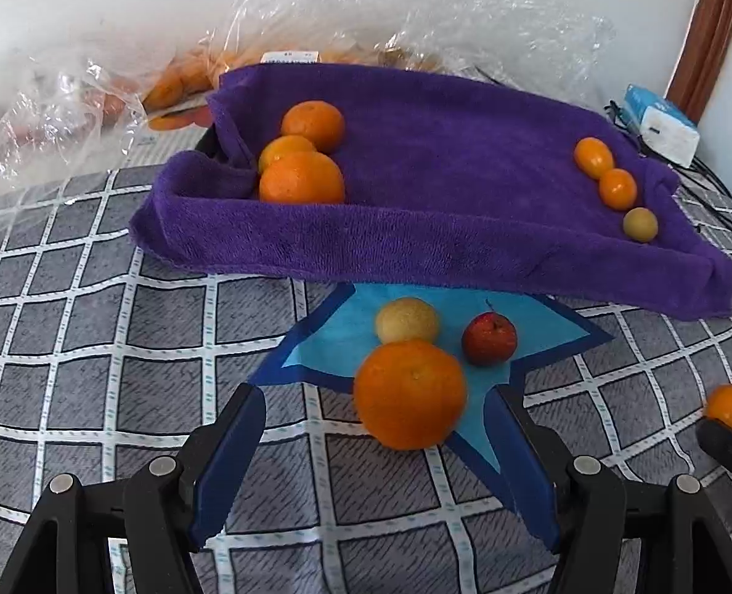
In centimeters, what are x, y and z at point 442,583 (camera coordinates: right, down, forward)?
(2.5, 9.6, 9.8)

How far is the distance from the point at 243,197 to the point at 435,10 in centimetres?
31.1

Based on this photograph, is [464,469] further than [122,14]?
No

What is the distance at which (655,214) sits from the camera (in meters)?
0.22

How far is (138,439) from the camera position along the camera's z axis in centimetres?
11.9

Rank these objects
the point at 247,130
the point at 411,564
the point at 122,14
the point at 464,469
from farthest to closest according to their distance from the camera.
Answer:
1. the point at 122,14
2. the point at 247,130
3. the point at 464,469
4. the point at 411,564

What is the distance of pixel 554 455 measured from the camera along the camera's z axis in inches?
2.87

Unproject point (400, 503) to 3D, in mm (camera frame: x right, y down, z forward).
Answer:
(12, 71, 117)

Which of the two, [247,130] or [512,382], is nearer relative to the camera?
[512,382]

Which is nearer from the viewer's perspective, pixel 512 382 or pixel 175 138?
pixel 512 382

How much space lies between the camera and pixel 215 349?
149 millimetres

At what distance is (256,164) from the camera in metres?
0.22

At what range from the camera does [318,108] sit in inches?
8.70

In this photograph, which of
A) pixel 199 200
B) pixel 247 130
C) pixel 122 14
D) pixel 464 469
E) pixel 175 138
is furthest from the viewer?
pixel 122 14

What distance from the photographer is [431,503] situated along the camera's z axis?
0.12m

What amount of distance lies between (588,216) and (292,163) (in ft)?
0.64

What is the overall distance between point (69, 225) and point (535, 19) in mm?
462

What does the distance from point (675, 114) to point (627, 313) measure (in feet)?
1.22

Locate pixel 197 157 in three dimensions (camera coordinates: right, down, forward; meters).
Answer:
(-0.090, -0.073, 0.177)

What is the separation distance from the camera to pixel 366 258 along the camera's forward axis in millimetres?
166

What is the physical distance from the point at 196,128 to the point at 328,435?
0.27m

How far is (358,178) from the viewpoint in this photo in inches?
8.80

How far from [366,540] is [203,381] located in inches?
3.41
